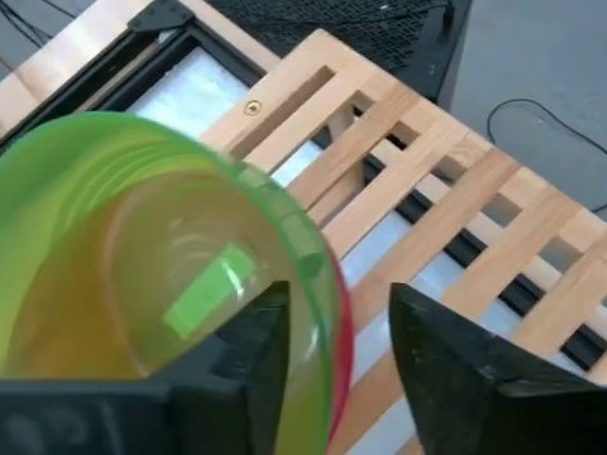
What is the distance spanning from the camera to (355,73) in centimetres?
20.4

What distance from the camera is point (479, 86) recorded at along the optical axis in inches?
51.78

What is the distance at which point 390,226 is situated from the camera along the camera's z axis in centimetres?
34.4

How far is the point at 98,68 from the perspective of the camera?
467 mm

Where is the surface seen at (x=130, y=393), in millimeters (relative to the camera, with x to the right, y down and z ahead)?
(-15, 14, 34)

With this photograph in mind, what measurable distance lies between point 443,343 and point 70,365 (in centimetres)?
14.1

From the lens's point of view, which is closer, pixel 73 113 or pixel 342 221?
pixel 342 221

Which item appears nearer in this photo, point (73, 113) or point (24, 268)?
point (24, 268)

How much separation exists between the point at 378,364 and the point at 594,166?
1.29m

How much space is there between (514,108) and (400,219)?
114.1 cm

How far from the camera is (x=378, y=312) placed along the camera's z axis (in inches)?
6.32

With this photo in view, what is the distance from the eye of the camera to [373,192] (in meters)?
0.18

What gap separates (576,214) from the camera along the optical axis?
0.16 meters

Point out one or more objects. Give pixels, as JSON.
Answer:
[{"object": "magenta bowl", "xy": [339, 331]}]

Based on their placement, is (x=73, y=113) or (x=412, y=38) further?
(x=412, y=38)

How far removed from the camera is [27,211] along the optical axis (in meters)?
0.12

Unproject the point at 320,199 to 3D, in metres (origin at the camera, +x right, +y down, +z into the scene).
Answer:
(0.008, -0.013, 0.191)

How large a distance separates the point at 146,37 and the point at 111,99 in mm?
87
